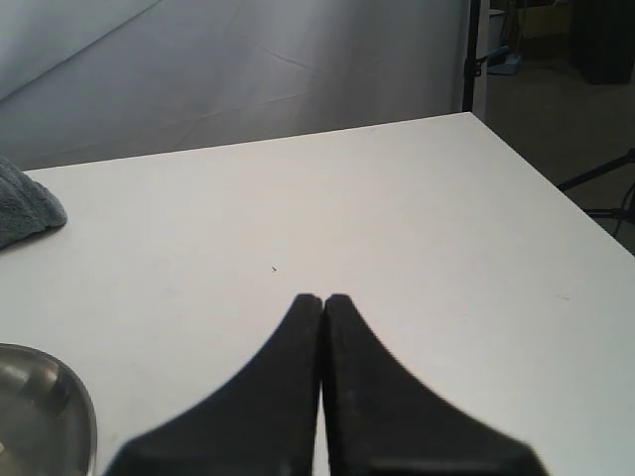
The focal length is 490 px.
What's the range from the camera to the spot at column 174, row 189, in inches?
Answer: 22.8 in
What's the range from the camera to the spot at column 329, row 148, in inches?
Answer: 25.2 in
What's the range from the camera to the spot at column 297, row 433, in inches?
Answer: 2.3 in
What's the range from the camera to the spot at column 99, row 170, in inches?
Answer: 25.3 in
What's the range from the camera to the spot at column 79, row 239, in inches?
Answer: 19.9 in
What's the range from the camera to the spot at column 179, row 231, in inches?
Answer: 19.7 in
